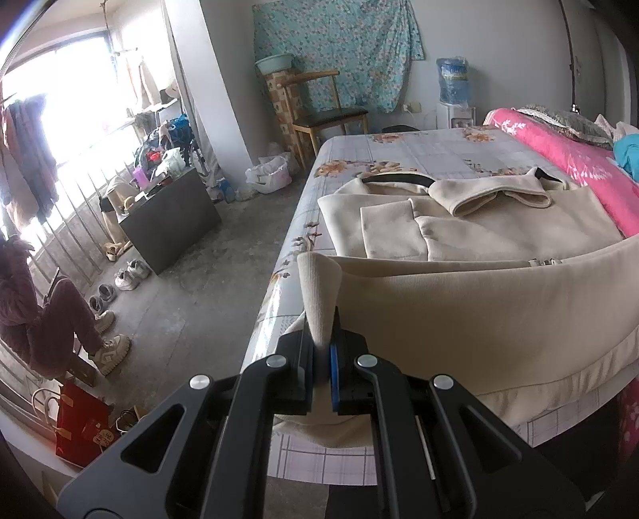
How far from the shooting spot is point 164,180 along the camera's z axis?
1.17 metres

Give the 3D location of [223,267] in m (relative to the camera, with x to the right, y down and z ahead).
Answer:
(-0.492, 0.064, 1.173)

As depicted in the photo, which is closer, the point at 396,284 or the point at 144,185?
the point at 396,284

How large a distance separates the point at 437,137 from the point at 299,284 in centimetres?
59.7

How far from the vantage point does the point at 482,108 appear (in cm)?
154.4

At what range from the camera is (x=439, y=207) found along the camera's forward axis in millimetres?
301

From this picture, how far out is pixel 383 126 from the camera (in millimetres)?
1858

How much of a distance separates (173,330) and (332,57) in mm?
2159

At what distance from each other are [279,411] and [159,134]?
211.9 cm

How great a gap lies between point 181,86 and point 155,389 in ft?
6.42

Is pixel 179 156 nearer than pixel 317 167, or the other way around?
pixel 317 167

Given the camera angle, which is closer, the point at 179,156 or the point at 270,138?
the point at 179,156

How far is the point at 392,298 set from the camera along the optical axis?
135mm

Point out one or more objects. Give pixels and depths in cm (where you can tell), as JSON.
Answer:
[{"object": "dark cabinet", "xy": [167, 219], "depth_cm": 120.7}, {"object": "water dispenser", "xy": [453, 96]}, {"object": "seated person", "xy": [43, 319]}, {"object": "wooden chair", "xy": [323, 116], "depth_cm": 142.6}, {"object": "large beige jacket", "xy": [479, 231], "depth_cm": 24.4}]

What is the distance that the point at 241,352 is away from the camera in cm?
80.2

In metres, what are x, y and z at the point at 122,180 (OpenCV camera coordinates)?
(-1.410, -0.525, 1.264)

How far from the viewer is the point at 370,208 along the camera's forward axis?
1.041 feet

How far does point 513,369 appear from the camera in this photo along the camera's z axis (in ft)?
0.33
